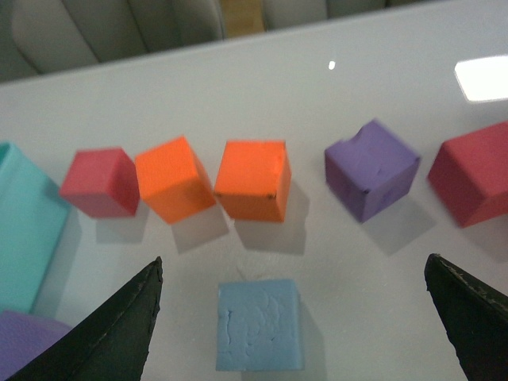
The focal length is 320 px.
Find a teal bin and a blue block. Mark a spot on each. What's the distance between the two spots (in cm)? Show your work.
Teal bin: at (34, 212), depth: about 35.3 cm
Blue block: at (258, 329), depth: about 22.6 cm
Gap across the image: about 26.2 cm
Depth gap = 35.3 - 22.6 = 12.7 cm
Distance = sqrt(gap across the image^2 + depth gap^2) = sqrt(26.2^2 + 12.7^2) = 29.1 cm
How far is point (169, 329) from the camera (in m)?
0.31
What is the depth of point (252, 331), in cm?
22.6
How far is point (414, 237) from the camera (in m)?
0.30
